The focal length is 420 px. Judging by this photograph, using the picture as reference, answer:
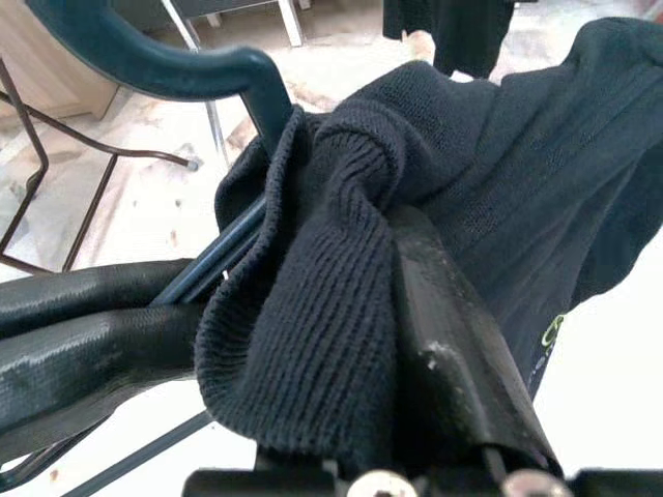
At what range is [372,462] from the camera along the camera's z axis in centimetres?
6.7

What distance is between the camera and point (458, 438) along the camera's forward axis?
6.5 cm

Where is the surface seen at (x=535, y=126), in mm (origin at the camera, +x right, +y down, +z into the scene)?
(53, -31, 108)

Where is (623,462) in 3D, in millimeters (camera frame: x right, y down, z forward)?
(458, 345, 658)

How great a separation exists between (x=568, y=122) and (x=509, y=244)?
3.9cm

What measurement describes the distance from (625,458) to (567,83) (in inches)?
30.56

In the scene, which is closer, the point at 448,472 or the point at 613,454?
the point at 448,472

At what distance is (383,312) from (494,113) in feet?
0.231

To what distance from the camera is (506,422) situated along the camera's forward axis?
0.217 feet

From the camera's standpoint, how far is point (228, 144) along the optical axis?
118.8 centimetres

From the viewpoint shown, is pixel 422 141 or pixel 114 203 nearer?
pixel 422 141

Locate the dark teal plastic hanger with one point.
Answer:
(186, 74)

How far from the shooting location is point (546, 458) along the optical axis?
0.064m

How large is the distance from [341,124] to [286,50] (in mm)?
1409

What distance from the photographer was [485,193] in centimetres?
10.0

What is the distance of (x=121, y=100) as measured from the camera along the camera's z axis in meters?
1.442

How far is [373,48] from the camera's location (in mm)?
1239

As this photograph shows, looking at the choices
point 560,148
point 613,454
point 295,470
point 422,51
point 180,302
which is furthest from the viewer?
point 422,51
